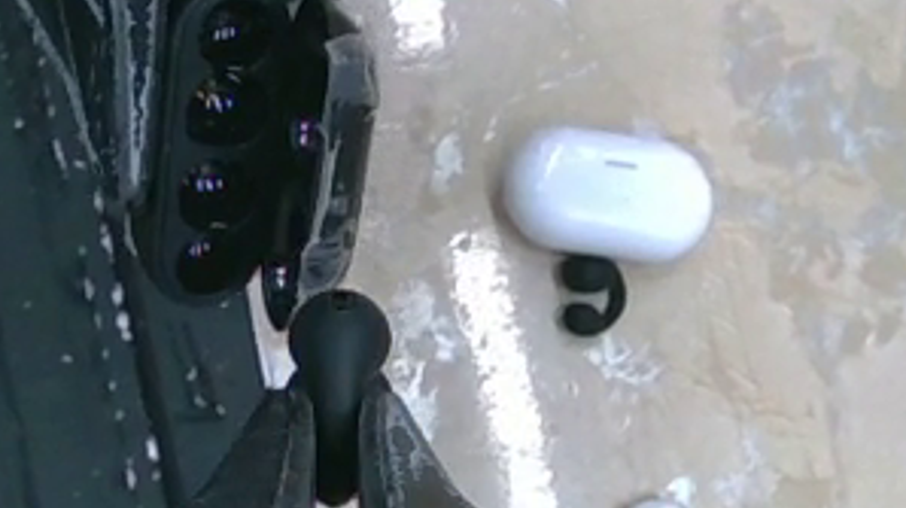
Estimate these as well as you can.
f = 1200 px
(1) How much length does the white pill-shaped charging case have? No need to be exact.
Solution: 3 inches
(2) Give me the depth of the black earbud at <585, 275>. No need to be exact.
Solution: 15 inches
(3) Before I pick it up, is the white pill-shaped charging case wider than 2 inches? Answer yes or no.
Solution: no
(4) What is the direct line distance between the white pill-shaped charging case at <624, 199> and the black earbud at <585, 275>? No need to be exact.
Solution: 1 inch
